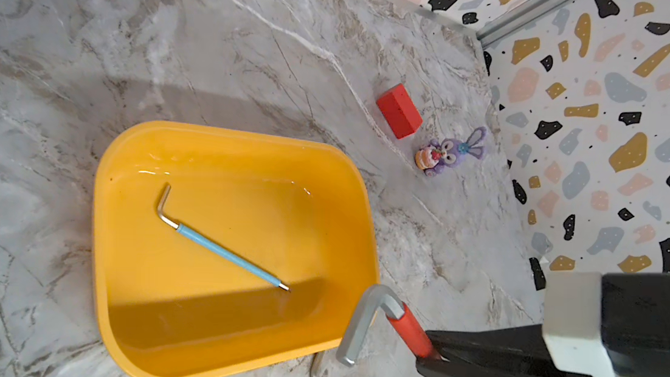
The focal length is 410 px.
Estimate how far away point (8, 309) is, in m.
0.260
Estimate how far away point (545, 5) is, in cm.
71.2
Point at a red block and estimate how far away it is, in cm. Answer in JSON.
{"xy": [394, 104], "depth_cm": 51.5}
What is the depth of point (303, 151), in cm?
35.8
